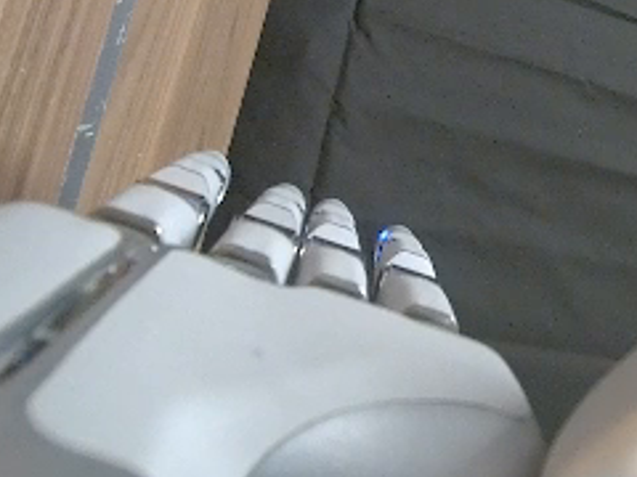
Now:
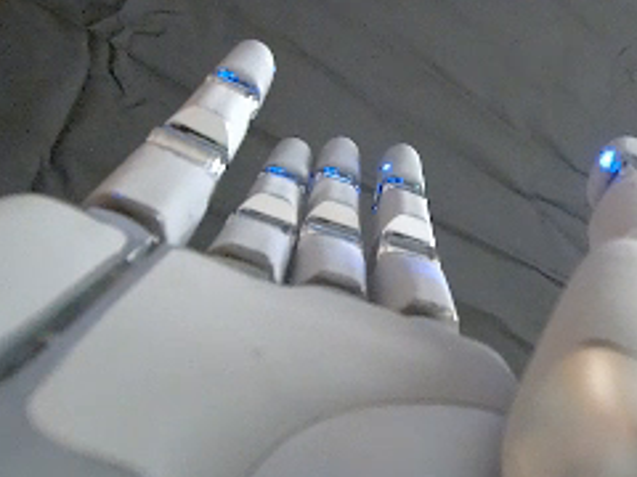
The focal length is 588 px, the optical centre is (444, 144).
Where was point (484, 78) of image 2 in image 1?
out of view
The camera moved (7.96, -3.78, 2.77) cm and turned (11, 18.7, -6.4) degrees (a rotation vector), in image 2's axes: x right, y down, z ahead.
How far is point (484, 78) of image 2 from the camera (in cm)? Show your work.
Match in image 1: out of view, so can't triangulate
Depth ≈ 83.9 cm
